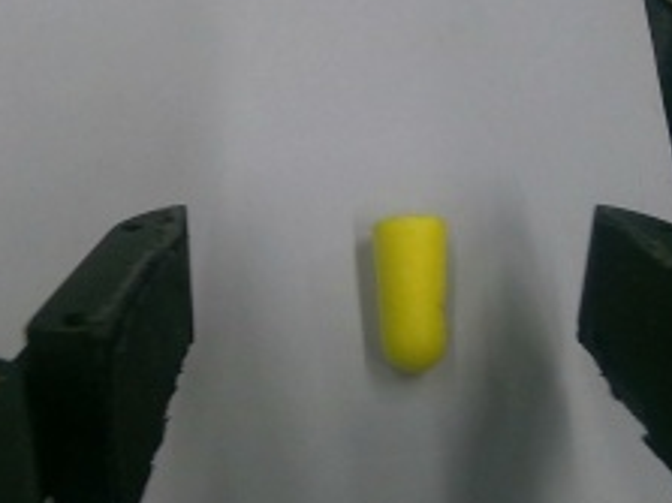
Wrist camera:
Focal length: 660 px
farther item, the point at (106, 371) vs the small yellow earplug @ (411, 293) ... The small yellow earplug @ (411, 293)
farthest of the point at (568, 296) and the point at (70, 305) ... The point at (568, 296)
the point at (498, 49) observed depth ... 13 centimeters
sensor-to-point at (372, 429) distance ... 11 centimeters
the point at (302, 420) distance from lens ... 11 centimeters
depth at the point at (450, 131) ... 12 centimeters
